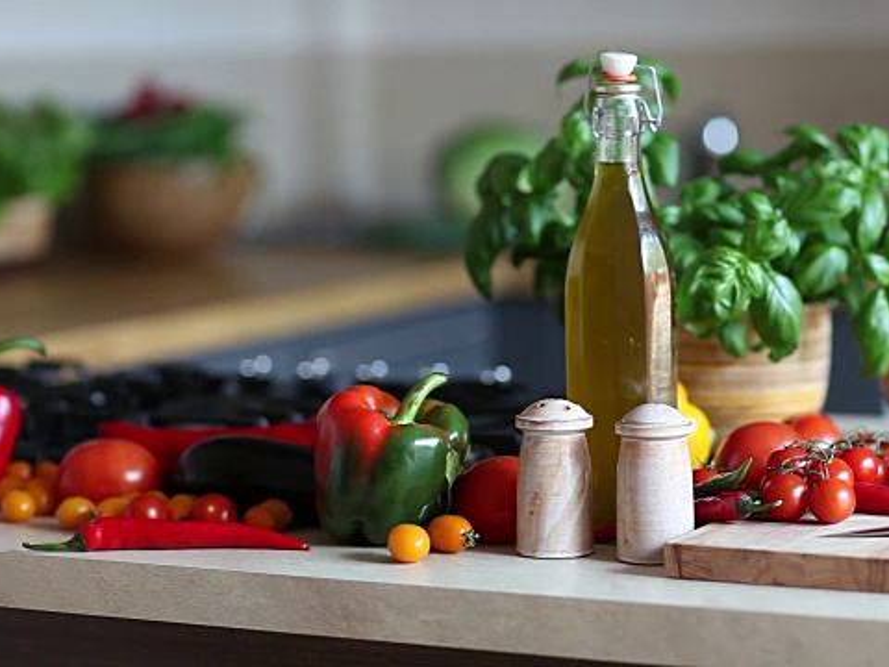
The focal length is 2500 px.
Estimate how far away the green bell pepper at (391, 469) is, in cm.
151.1
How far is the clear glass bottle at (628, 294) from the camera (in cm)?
153.5
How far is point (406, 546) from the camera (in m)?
1.470
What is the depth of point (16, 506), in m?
1.629
